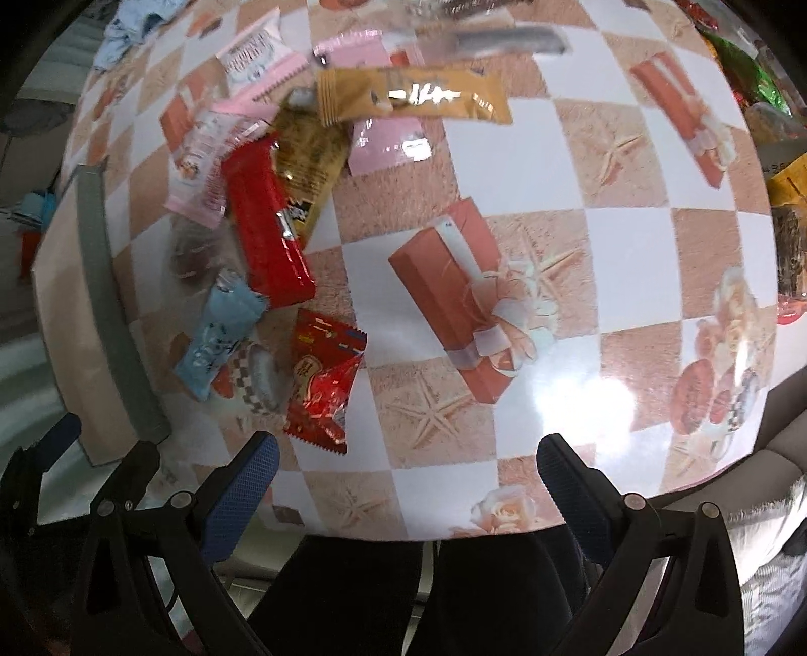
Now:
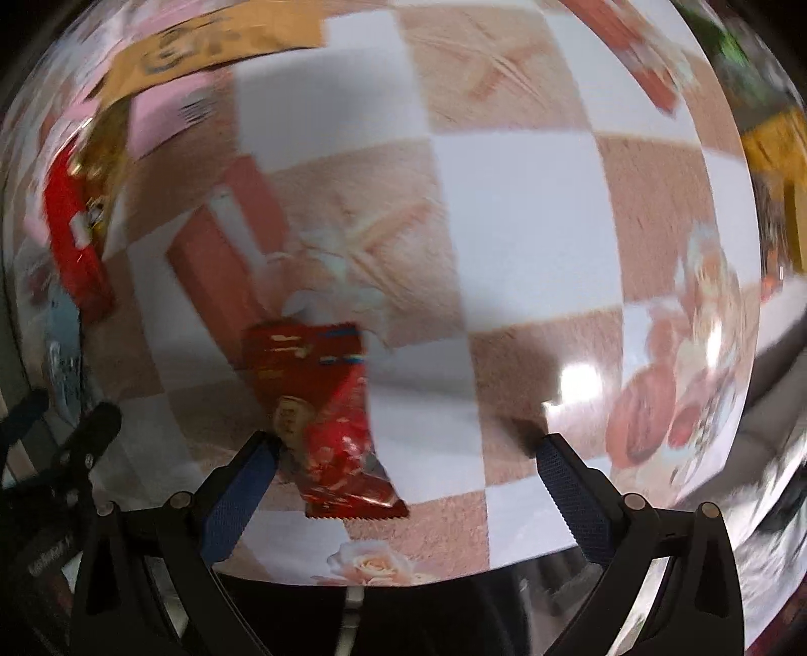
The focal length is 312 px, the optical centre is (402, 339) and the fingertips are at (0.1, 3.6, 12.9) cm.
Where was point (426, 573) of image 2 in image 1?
[542, 518]
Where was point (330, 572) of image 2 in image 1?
[469, 521]
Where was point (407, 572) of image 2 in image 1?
[530, 516]
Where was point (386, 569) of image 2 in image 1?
[515, 514]
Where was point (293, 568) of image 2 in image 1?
[435, 522]
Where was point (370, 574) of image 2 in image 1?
[502, 520]
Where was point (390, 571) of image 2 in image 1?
[517, 517]
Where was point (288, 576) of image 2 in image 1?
[426, 530]
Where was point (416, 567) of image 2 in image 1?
[537, 511]
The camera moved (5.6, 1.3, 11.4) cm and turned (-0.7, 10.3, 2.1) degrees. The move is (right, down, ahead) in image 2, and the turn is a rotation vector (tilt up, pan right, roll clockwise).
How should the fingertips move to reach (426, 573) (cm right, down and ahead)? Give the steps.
In image 1: (542, 518)
Lens distortion: too large to triangulate
Depth ~ 13.9 cm
Right of the camera ~ 1.4 cm
Down from the camera ~ 13.2 cm
Offset = (right, down, depth) - fingertips = (1.4, 13.2, 13.9) - (0.1, 3.6, 12.9) = (1.3, 9.6, 1.0) cm
Between the fingers? no
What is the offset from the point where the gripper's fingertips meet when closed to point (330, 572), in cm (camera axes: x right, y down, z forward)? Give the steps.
In image 1: (469, 521)
Lens distortion: too large to triangulate
Depth ~ 13.6 cm
Right of the camera ~ -4.1 cm
Down from the camera ~ 13.2 cm
Offset = (right, down, depth) - fingertips = (-4.1, 13.2, 13.6) - (0.1, 3.6, 12.9) = (-4.2, 9.6, 0.7) cm
Between the fingers? no
